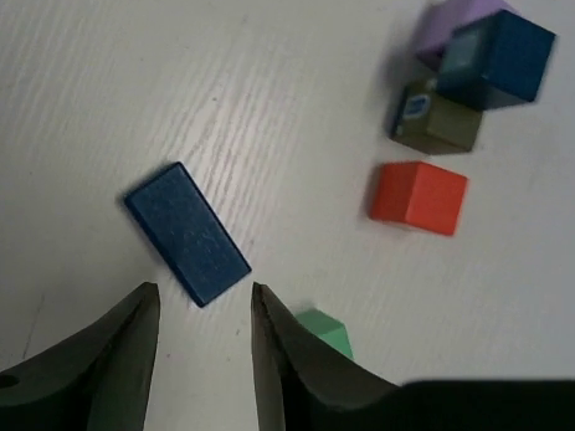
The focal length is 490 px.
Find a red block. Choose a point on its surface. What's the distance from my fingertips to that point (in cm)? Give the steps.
Where the fingertips would meet: pixel (203, 296), depth ≈ 14.9 cm
Red block: pixel (420, 196), depth ≈ 22.5 cm
Ahead = object depth - fingertip depth = 22.5 - 14.9 = 7.6 cm
Right of the fingertips ≈ 9.7 cm
Down from the fingertips ≈ -3.8 cm
Total distance = sqrt(ahead^2 + right^2 + down^2) = sqrt(7.6^2 + 9.7^2 + (-3.8)^2) = 12.9 cm
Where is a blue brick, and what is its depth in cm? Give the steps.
Pixel: (167, 206)
Edge pixels: (149, 178), (226, 288)
Span in the image = sqrt((226 - 149)^2 + (288 - 178)^2) = 134 px
True span ≈ 5.9 cm
Depth = focal length * true span / span in the image = 490 * 5.9 / 134 = 21.6 cm
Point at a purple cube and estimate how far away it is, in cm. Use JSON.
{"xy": [478, 1], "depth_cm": 22.0}
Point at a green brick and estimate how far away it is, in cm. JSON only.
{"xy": [431, 123], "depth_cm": 22.1}
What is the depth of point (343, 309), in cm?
25.3
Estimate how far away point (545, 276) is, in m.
0.287
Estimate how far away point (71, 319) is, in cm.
21.8
